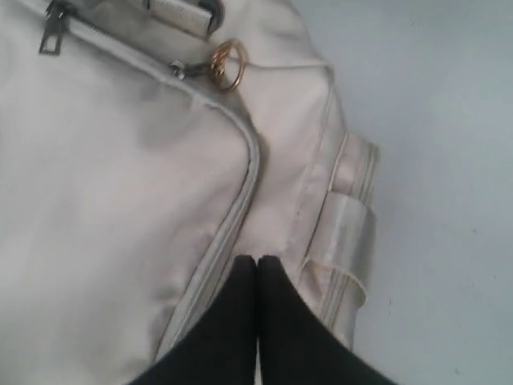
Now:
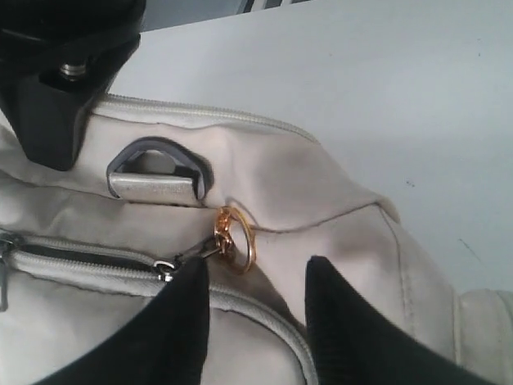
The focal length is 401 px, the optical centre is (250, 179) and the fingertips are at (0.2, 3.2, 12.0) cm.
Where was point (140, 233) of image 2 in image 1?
[160, 41]
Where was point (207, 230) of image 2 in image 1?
[206, 58]
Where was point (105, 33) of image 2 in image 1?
out of view
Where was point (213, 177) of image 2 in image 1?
[222, 20]
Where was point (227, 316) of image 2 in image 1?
[212, 111]
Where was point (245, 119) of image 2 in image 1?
out of view
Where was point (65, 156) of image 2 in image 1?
out of view
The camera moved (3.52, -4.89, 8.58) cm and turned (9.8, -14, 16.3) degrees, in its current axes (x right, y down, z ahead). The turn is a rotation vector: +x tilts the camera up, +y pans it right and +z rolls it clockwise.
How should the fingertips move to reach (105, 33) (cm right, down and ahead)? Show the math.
Match in image 1: out of view, so can't triangulate
Estimated depth: about 13.5 cm
Right of the camera = (x - centre x) * depth / focal length = (105 - 250) * 13.5 / 401 = -4.9 cm
Down from the camera = (y - centre y) * depth / focal length = (33 - 179) * 13.5 / 401 = -4.9 cm
Offset = (right, down, depth) - fingertips = (-4.9, -4.9, 13.5) - (0.2, 3.2, 12.0) = (-5.1, -8.1, 1.5) cm
Would closing now pinch that exact spot? no
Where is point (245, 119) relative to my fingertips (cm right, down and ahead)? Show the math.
Match in image 1: out of view, so can't triangulate
Estimated depth: about 16.8 cm
Right of the camera = (x - centre x) * depth / focal length = (245 - 250) * 16.8 / 401 = -0.2 cm
Down from the camera = (y - centre y) * depth / focal length = (119 - 179) * 16.8 / 401 = -2.5 cm
Offset = (right, down, depth) - fingertips = (-0.2, -2.5, 16.8) - (0.2, 3.2, 12.0) = (-0.4, -5.7, 4.8) cm
Would closing now pinch that exact spot? no
